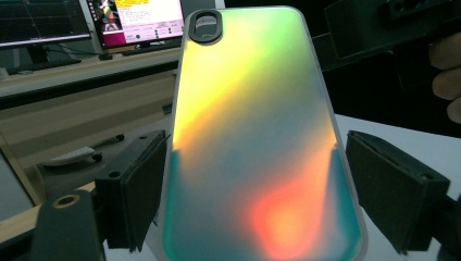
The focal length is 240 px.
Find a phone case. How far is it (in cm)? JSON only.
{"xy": [260, 203], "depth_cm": 7.8}
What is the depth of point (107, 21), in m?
1.47
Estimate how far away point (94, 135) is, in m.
1.31
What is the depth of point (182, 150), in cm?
8.7
